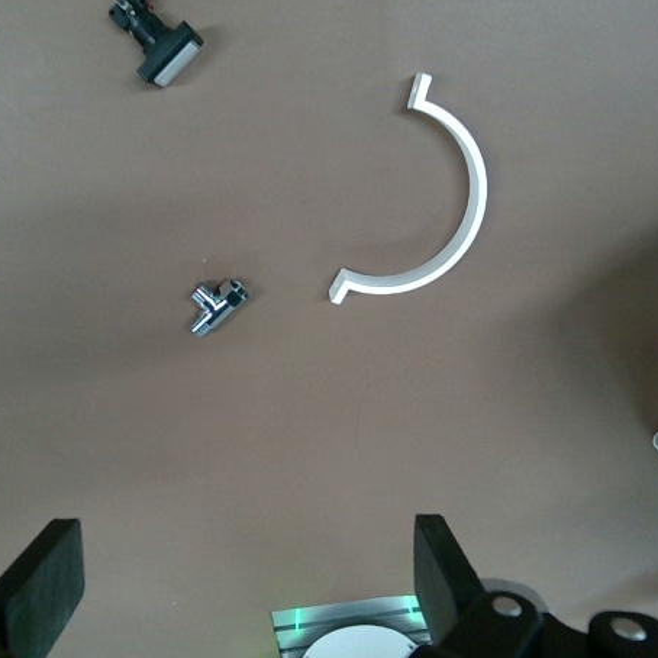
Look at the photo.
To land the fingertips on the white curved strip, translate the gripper 6.2 centimetres right, 6.4 centimetres up and 31.9 centimetres forward.
